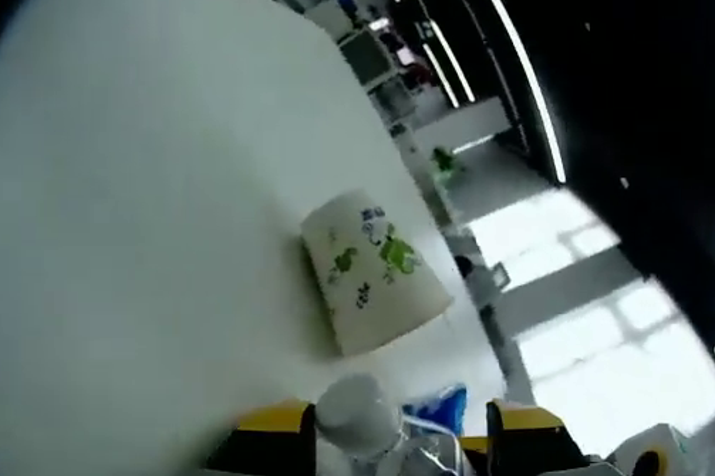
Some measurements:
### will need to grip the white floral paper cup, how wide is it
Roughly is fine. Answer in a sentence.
The white floral paper cup is roughly 53 mm across.

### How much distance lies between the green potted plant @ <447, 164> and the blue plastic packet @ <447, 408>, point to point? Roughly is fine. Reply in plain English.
Straight-line distance, the green potted plant @ <447, 164> to the blue plastic packet @ <447, 408>: 3607 mm.

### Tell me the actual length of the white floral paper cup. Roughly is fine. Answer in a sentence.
Along its longest axis, the white floral paper cup measures 81 mm.

